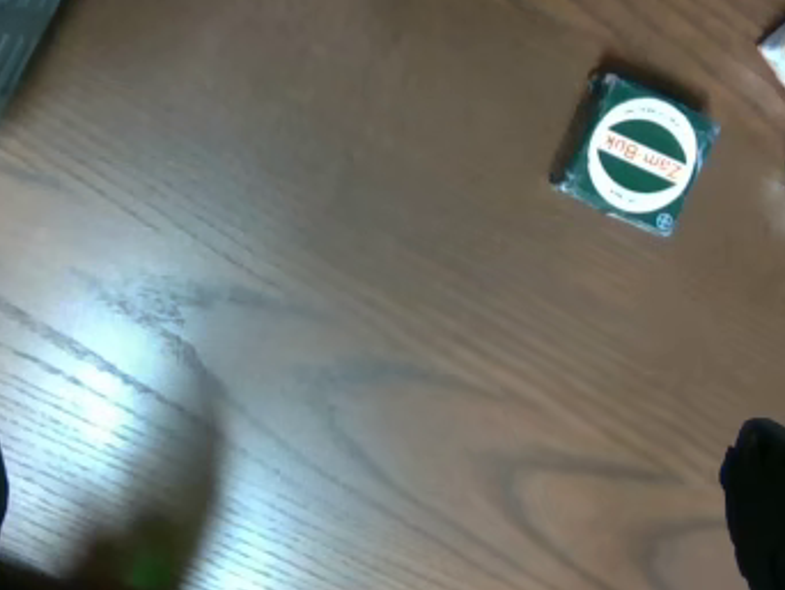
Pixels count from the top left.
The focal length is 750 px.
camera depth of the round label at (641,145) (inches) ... 14.3
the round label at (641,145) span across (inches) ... 2.1
